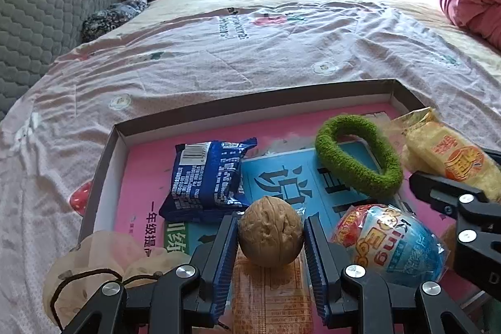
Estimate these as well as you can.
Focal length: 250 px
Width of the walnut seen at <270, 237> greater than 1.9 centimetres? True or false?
true
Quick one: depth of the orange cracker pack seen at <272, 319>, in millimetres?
102 millimetres from the camera.
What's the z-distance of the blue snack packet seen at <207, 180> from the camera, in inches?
About 6.9 inches from the camera.
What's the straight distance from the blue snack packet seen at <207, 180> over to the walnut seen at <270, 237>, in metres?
0.081 metres
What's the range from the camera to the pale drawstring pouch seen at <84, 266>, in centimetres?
That's 9.3 centimetres.
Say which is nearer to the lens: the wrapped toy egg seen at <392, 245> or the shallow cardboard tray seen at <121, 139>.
the wrapped toy egg
